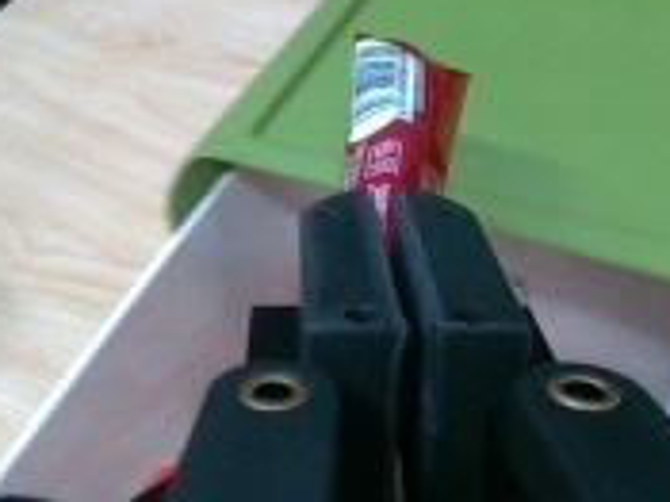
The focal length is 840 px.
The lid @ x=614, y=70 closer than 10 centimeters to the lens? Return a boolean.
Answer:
False
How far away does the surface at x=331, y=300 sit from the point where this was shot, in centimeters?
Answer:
8.4 centimeters.
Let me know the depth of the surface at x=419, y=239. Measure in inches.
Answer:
3.8 inches.
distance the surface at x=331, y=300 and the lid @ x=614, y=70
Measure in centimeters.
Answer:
16.6 centimeters.
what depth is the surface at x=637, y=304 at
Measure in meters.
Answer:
0.223 meters.
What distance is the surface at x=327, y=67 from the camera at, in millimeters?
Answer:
249 millimeters.
